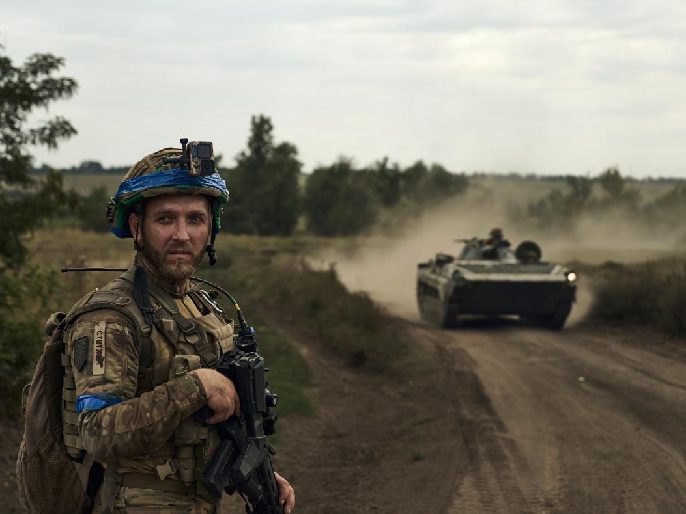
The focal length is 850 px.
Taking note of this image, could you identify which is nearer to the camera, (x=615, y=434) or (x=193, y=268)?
(x=193, y=268)

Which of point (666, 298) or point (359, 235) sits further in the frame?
point (359, 235)

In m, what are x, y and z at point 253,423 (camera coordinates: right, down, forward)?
(-0.30, 0.55, 2.82)

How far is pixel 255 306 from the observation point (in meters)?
20.8

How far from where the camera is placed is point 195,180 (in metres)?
2.92

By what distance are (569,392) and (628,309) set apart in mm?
7013

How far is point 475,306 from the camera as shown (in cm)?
1679

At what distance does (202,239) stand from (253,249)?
131 ft

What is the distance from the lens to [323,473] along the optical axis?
835cm

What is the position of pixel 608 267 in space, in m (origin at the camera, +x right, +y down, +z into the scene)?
(8.04, 0.33, 25.65)

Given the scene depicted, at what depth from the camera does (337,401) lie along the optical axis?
37.9 ft

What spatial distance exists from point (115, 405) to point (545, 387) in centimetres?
931

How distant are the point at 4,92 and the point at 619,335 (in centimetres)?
1131

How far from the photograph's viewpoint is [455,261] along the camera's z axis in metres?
18.0

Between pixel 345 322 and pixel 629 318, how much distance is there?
579 centimetres

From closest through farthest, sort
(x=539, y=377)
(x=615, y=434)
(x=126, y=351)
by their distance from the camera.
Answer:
(x=126, y=351) < (x=615, y=434) < (x=539, y=377)

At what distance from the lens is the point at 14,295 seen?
8.15m

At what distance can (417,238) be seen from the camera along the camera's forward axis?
3994 cm

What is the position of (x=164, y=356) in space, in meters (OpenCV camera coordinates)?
(-0.58, 0.32, 2.78)

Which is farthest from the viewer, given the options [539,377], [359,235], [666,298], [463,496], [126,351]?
[359,235]

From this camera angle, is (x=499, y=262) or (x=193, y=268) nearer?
(x=193, y=268)

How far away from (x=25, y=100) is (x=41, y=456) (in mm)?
8615

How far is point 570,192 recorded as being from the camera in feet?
234
